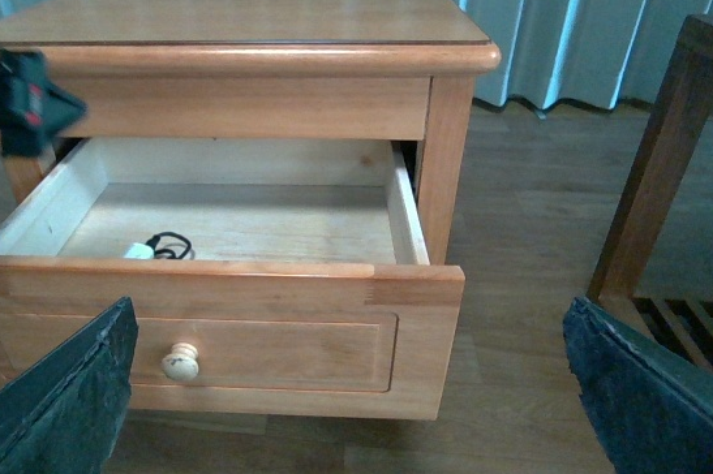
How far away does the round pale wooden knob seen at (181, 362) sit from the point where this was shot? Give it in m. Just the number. 0.343
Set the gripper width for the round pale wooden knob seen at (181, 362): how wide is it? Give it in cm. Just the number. 2.3
